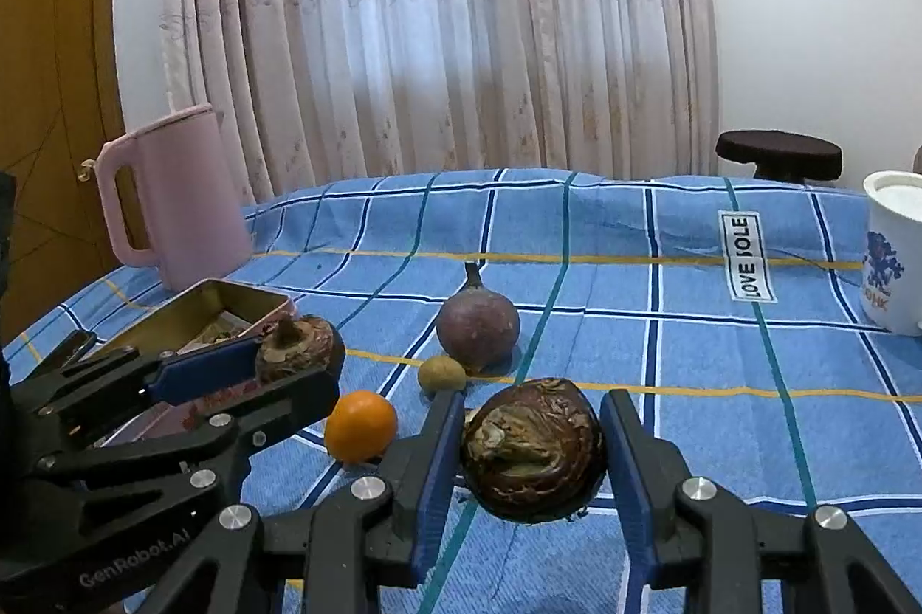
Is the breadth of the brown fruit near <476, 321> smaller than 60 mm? yes
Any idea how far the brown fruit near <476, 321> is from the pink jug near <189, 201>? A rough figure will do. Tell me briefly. Roughly 419 mm in a straight line.
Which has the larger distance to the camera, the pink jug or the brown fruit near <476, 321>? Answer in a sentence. The pink jug sits farther back.
